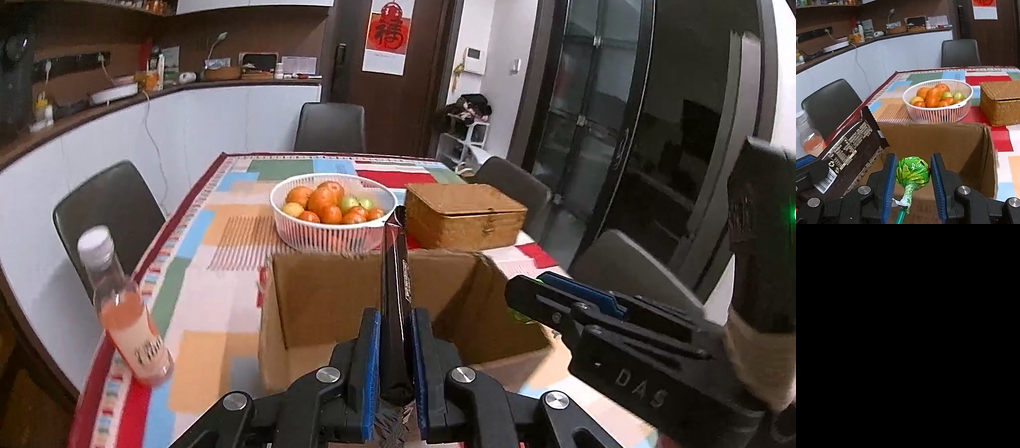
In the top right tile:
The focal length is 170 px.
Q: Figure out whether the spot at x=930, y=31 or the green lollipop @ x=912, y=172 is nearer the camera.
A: green lollipop @ x=912, y=172
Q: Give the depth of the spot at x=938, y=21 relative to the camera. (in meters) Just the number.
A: 1.89
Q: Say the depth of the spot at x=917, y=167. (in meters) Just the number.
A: 0.11
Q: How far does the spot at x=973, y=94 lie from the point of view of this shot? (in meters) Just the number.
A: 0.72
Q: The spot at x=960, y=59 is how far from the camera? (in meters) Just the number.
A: 1.55
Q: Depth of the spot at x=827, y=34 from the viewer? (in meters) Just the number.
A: 1.65
